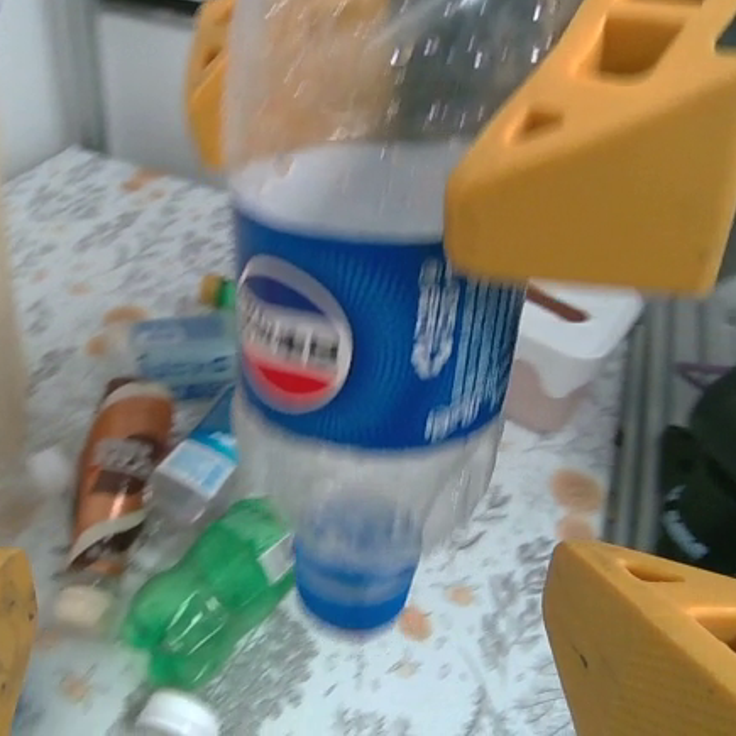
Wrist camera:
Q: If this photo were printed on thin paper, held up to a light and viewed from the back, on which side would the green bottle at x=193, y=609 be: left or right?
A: Right
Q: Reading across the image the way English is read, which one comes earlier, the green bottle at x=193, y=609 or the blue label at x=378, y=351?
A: The green bottle
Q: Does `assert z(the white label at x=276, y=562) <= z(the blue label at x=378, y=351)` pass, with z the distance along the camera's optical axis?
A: No
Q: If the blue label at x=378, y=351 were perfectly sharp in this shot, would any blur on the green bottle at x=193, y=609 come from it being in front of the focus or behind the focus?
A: Behind the focus
